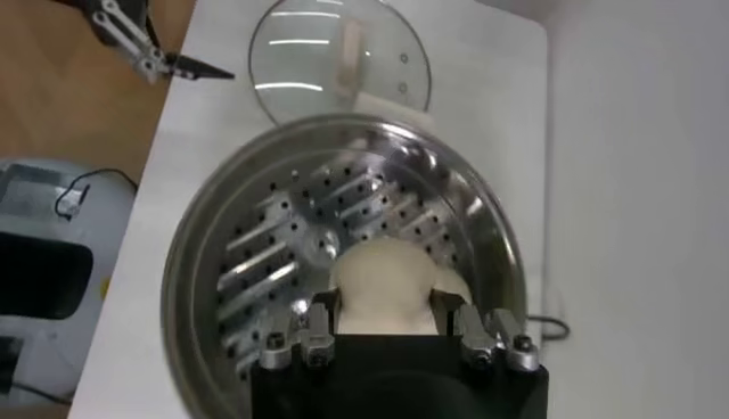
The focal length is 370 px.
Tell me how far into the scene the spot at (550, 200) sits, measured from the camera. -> Roughly 60.1 cm.
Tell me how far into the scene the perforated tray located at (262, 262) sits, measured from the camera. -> Roughly 35.2 cm.
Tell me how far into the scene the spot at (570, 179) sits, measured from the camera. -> Roughly 57.7 cm.
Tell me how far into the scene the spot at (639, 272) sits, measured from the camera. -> Roughly 43.4 cm.
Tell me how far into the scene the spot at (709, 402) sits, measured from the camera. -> Roughly 34.3 cm.
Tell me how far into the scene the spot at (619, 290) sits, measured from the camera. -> Roughly 45.5 cm.
